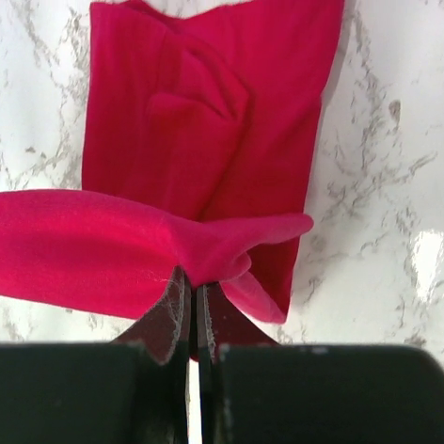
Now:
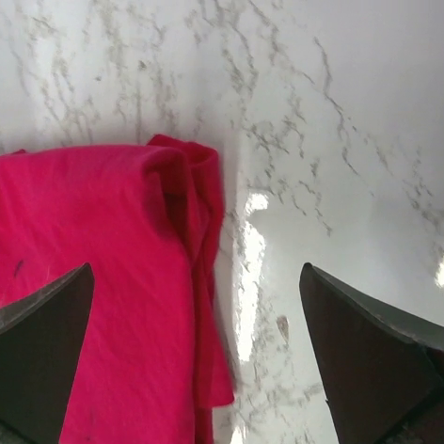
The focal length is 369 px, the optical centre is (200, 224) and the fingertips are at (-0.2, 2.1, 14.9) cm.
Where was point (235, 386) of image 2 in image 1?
[341, 178]
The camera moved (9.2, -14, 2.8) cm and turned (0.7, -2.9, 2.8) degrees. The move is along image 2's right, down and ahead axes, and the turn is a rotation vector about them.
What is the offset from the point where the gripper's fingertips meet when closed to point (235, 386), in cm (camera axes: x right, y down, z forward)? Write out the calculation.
Same point in image 1: (341, 178)
Lens distortion: small
With the camera's turn undone = (341, 178) rotated by (-0.7, 2.9, -2.8) degrees = (360, 174)
Disparity in y = 174 - 386 = -212 px
Pixels from centre = 174 - 224 = -50 px
Depth = (focal length * move down - pixels from centre * move ahead) / disparity = (369 * (-14) - (-50) * 2.8) / (-212) = (-5166 - (-140)) / (-212) = -5026 / (-212) = 23.7 cm
Right of the camera = (x - centre x) * depth / focal length = (235 - 200) * 23.7 / 369 = 2.2 cm
Down from the camera = (y - centre y) * depth / focal length = (386 - 224) * 23.7 / 369 = 10.4 cm
From the fingertips = (right, down, depth) - fingertips = (2.2, 10.4, 23.7) - (-0.2, 2.1, 14.9) = (2.4, 8.3, 8.8) cm
Would the fingertips close on that exact spot? no
